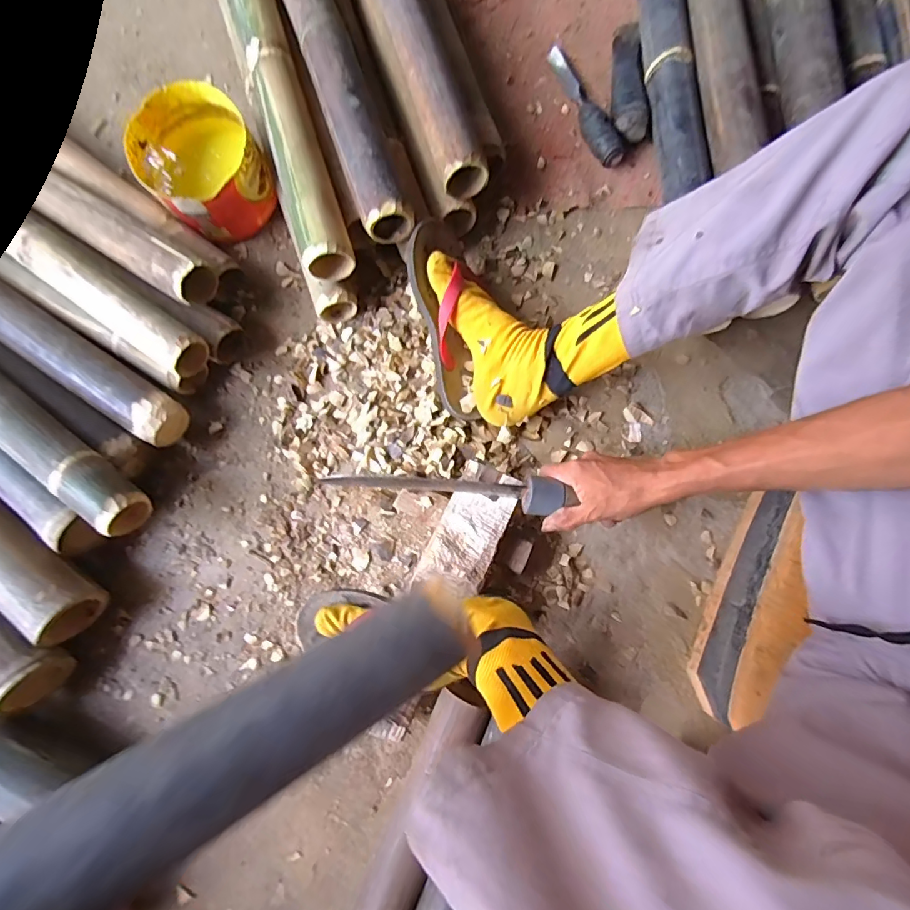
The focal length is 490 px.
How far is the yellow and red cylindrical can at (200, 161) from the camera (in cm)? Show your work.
Endpoints: (143, 99), (268, 223)
Physical size ≈ 22.7 cm
Size in the image = sqrt((268 - 143)^2 + (223 - 99)^2) = 176 px
Distance from the camera = focal length * physical size / size in the image = 490 * 22.7 / 176 = 63.2 cm
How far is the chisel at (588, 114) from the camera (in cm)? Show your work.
Endpoints: (548, 53), (619, 164)
Physical size ≈ 17.6 cm
Size in the image = sqrt((619 - 548)^2 + (164 - 53)^2) = 132 px
Distance from the camera = focal length * physical size / size in the image = 490 * 17.6 / 132 = 65.3 cm
